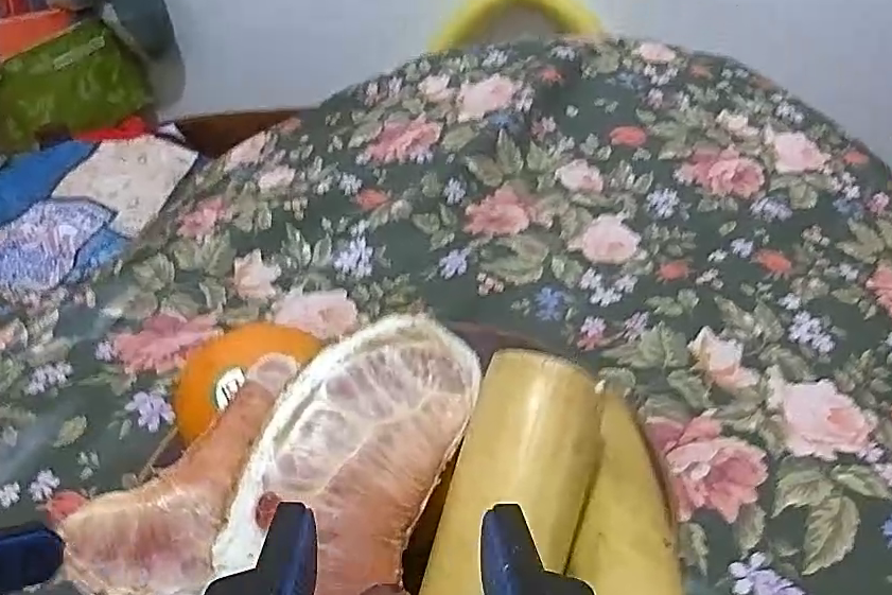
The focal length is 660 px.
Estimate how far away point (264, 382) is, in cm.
19.6
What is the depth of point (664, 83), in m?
0.480
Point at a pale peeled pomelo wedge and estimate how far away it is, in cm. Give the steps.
Position in the image: (361, 436)
Edges: (246, 466), (410, 530)
Apparent span = √((410 - 246)² + (530 - 466)²) = 176 px
True span ≈ 4.6 cm
Depth = focal length · true span / apparent span = 660 · 4.6 / 176 = 17.2 cm
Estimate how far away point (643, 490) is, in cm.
17.3
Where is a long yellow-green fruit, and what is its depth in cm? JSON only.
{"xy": [626, 537], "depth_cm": 15.8}
